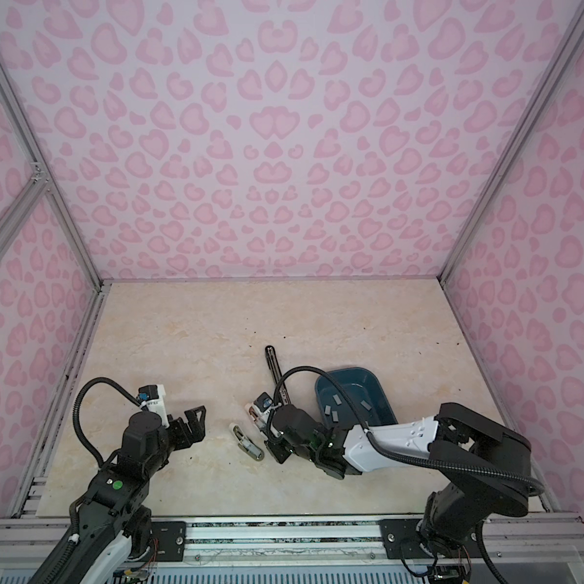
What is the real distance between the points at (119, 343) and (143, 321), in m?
0.10
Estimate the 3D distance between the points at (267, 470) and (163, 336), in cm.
49.0
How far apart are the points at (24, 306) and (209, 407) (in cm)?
52.8
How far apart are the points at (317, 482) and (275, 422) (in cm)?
24.5
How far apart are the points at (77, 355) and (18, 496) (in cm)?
38.3
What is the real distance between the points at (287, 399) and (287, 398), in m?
0.004
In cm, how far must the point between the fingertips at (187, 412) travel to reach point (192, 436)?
9.5
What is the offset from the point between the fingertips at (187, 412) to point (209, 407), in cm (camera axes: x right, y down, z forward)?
4.1, 1.5, 10.4
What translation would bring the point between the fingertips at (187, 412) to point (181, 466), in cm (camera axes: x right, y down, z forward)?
-1.6, 12.9, 1.3
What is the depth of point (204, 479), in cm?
83.6
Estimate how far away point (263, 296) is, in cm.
119.5
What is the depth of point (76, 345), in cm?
113.1
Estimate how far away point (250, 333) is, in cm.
109.3
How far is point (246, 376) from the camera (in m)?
1.01
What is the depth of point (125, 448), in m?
0.62
